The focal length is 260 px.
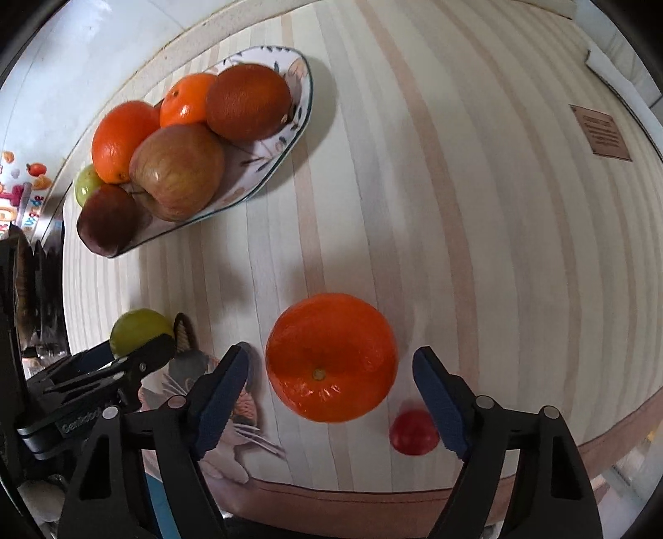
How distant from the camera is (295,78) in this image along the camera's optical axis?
136mm

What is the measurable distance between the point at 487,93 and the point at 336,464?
0.945 ft

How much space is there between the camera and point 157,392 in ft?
0.653

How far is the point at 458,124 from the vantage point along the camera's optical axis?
127 mm

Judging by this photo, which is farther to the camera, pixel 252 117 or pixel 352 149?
pixel 352 149

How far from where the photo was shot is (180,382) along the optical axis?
18.8cm

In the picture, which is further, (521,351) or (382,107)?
(382,107)

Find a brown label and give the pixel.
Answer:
[600,132]

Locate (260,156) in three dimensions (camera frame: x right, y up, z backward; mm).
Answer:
(-46, 85, -154)

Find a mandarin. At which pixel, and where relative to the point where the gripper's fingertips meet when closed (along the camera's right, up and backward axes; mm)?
[329, 356], offset (-1, 6, 28)

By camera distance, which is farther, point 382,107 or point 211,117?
point 382,107

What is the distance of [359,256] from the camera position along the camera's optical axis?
14.6cm

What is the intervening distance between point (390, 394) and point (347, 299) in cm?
7.0

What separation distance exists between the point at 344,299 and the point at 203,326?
0.405 ft

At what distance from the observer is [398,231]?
0.459 ft

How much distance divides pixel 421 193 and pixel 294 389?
12.4cm

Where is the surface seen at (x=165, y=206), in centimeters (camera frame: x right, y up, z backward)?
(-9.5, 4.4, -12.3)

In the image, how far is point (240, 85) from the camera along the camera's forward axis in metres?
0.106

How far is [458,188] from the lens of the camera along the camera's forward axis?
130 millimetres
